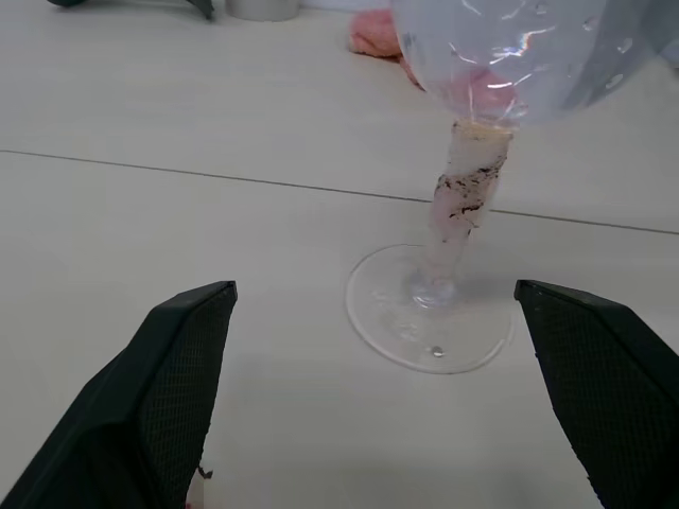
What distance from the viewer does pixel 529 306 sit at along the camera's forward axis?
3.85 inches

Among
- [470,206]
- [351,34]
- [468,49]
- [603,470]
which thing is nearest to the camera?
[603,470]

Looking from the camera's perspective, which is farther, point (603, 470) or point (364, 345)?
point (364, 345)

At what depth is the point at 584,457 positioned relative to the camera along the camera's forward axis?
0.08m

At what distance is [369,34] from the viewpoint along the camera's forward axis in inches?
16.39

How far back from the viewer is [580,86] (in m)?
0.10

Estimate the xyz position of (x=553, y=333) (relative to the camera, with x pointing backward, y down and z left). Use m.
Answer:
(-0.087, 0.016, -0.046)

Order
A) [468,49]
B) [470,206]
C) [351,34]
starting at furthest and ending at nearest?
[351,34] → [470,206] → [468,49]

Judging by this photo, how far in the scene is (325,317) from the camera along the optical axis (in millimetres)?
175

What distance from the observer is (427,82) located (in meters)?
0.11

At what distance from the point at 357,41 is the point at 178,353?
42.8 centimetres

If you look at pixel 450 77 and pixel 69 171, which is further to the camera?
pixel 69 171

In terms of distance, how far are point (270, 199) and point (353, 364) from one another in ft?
0.37

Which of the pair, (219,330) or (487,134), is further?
(487,134)

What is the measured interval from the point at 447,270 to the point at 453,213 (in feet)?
0.12

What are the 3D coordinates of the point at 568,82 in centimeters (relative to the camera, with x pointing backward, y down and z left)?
(-10.1, -4.2, -5.7)

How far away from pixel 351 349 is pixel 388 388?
22 millimetres

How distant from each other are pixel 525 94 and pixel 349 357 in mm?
106

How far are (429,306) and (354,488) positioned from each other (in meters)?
0.09

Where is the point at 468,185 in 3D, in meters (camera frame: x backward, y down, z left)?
(-0.129, -0.022, -0.042)

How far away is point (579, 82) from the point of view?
101 millimetres

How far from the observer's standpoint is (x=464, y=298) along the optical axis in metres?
0.19

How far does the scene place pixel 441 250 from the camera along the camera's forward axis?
0.16 meters
